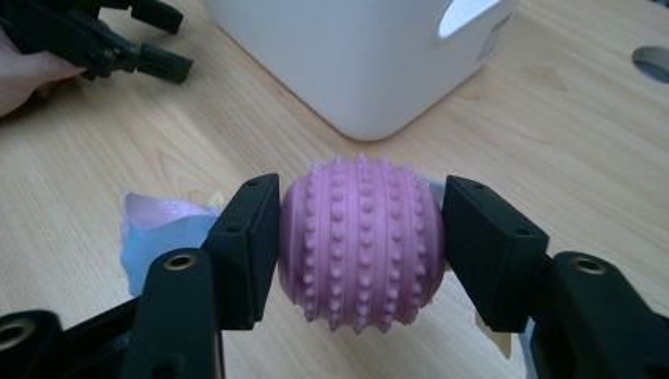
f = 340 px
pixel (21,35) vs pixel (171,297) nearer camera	Pixel (171,297)
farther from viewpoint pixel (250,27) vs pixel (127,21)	Pixel (127,21)
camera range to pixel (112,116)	28.5 cm
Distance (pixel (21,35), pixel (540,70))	40.3 cm
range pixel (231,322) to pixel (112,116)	28.1 cm
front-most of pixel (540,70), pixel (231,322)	Pixel (231,322)
